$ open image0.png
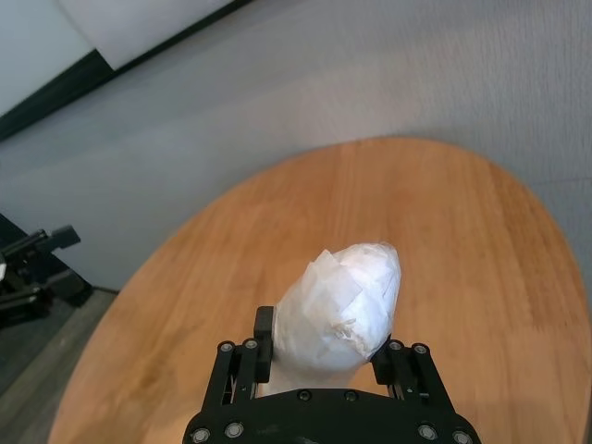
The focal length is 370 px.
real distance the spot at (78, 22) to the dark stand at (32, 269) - 19.7 inches
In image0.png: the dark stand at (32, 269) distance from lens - 12.9 inches
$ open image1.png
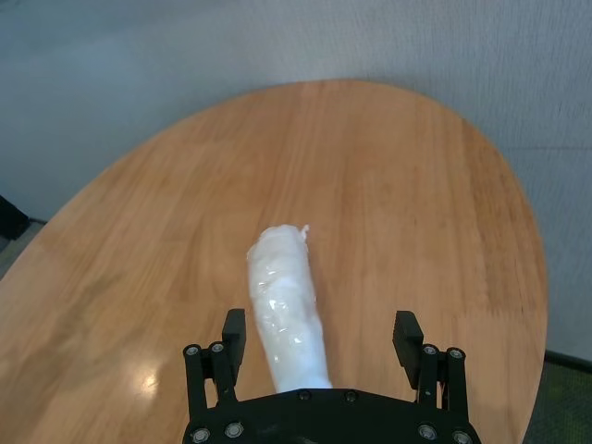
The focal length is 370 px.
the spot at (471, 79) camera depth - 16.4 inches
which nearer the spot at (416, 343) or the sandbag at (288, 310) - The spot at (416, 343)
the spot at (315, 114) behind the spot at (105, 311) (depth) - 3.7 inches
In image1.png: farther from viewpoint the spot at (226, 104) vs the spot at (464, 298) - The spot at (226, 104)
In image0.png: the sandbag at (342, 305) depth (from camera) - 4.9 inches
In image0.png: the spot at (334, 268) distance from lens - 5.2 inches
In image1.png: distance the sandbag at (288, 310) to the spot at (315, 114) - 11.4 inches
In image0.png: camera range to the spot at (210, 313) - 17.5 inches
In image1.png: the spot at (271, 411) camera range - 4.0 inches
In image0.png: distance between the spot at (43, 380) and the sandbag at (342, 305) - 98.4 inches
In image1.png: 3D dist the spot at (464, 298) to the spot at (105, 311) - 12.9 inches
